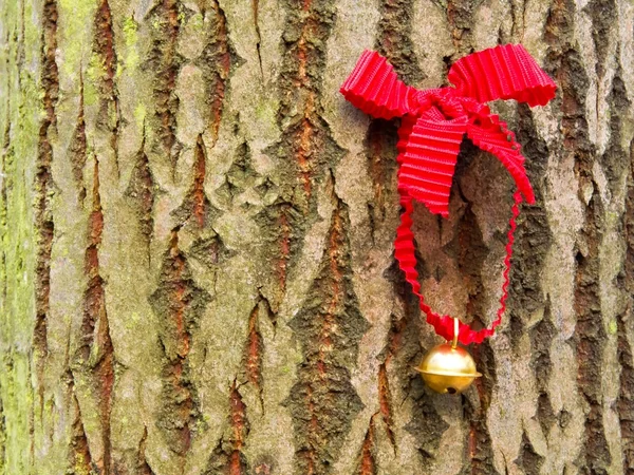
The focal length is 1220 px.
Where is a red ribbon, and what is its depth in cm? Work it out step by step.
Pixel: (445, 137)
Edges: (441, 336), (453, 63)
Span in pixels = √((453 - 441)² + (336 - 63)²) = 273 px
Real span ≈ 10.6 cm
Depth = focal length × real span / span in pixels = 1220 × 10.6 / 273 = 47.4 cm
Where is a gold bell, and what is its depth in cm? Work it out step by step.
Pixel: (448, 367)
Edges: (436, 392), (457, 319)
Span in pixels = √((457 - 436)² + (392 - 319)²) = 76 px
Real span ≈ 2.9 cm
Depth = focal length × real span / span in pixels = 1220 × 2.9 / 76 = 46.6 cm
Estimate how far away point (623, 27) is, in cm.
52.8
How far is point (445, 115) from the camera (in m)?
0.474
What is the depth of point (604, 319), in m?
0.515
